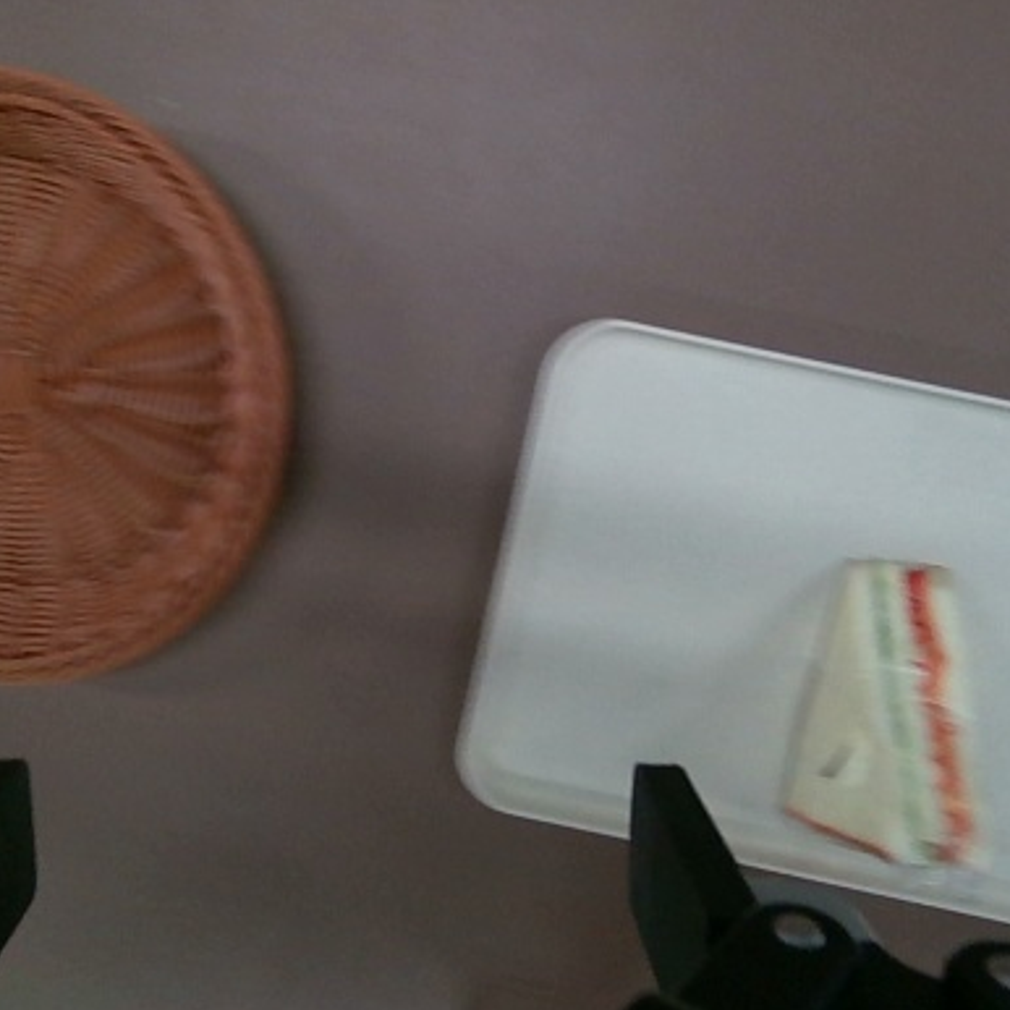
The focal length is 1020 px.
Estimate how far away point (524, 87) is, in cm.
48.5
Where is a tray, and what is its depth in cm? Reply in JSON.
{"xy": [699, 566], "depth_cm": 51.7}
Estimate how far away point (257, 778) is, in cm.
55.7
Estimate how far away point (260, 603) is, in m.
0.539
